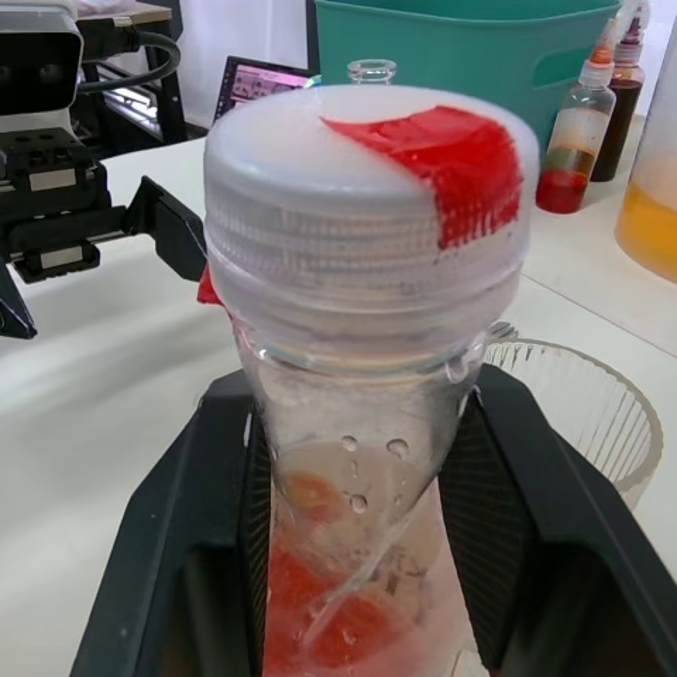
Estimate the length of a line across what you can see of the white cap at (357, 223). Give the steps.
Actual span ≈ 3.6 cm
Edges: (206, 223), (528, 223)
Apparent span = 528 - 206 = 322 px
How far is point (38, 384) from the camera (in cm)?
32.4
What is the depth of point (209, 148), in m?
0.063
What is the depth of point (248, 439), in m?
0.069
